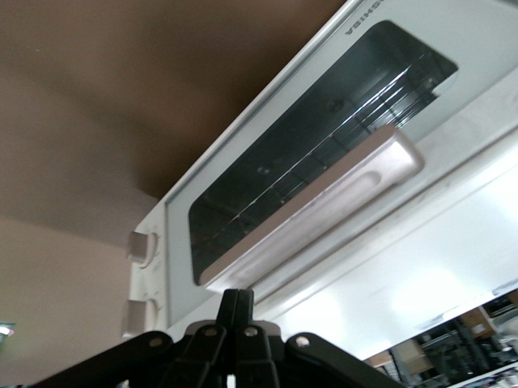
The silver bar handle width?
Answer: about 2.5 centimetres
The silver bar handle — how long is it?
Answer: about 13.4 centimetres
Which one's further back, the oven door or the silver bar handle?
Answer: the oven door
